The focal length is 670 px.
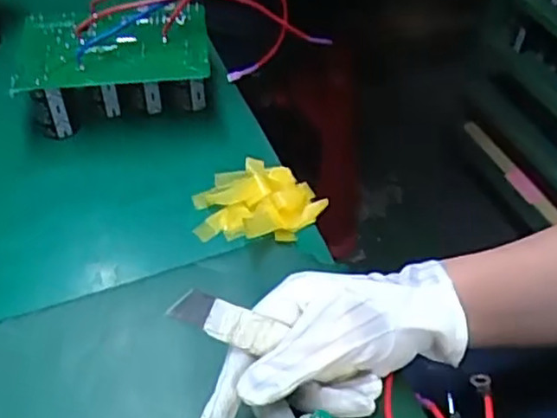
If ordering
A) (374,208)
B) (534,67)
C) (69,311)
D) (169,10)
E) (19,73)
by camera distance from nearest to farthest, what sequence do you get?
(69,311)
(19,73)
(169,10)
(534,67)
(374,208)

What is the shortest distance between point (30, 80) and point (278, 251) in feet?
0.78

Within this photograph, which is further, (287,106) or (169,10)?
(287,106)

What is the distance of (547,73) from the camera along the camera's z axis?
4.269 ft

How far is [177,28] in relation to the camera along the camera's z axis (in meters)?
0.57

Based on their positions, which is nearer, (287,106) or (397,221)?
(287,106)

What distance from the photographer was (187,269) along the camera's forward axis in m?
0.47

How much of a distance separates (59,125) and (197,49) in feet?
0.43

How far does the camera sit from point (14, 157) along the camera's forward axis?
0.54m

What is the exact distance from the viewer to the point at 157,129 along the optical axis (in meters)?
0.57

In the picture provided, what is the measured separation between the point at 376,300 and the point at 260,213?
0.449 ft

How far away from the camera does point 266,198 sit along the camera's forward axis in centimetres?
49.6

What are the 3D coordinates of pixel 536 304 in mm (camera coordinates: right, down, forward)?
(155, 57, 407)

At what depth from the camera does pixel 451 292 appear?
15.32 inches

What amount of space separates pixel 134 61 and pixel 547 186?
0.96 metres

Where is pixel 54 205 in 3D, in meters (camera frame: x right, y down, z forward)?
(-0.173, -0.003, 0.510)

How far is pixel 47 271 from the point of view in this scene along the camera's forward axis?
0.47 m

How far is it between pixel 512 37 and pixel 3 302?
3.744 feet

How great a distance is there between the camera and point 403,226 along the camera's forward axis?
1406mm

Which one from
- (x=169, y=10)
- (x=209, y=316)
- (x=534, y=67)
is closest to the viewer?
(x=209, y=316)

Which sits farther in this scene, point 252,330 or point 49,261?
point 49,261

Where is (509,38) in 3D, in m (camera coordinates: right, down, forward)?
(0.449, -0.331, 1.308)

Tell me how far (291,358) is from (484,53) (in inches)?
44.58
